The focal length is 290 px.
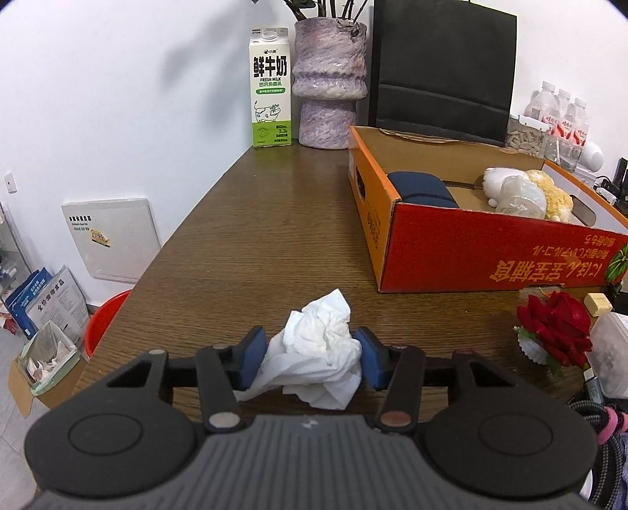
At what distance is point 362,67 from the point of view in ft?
1.364

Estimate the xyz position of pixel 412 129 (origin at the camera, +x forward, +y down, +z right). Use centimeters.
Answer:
(45.5, -23.4, 17.7)

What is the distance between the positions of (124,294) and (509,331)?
1019 mm

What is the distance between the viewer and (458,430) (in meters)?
0.050

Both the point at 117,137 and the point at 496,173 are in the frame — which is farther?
the point at 117,137

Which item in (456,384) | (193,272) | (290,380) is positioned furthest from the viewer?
(193,272)

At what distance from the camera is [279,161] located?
1.444 feet

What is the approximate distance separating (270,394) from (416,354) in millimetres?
85

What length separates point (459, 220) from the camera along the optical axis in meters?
0.160

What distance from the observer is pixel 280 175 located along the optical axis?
39.2cm

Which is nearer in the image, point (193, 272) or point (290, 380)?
point (290, 380)

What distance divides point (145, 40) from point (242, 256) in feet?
2.131

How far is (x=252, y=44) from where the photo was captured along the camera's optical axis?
39.5cm

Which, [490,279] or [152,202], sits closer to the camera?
[490,279]

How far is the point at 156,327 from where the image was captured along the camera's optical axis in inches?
6.99

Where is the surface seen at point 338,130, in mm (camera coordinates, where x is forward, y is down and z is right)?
(476, -232, 47)

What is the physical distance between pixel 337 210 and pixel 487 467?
283mm

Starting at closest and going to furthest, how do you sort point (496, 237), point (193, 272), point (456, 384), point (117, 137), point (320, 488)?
point (320, 488) → point (456, 384) → point (496, 237) → point (193, 272) → point (117, 137)

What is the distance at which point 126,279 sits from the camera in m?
0.909

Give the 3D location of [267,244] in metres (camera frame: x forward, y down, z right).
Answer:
(0.256, -0.015, -0.039)

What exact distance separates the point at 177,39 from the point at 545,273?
759 mm

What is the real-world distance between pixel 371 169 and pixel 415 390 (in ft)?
0.580

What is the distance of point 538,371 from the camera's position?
14.1cm
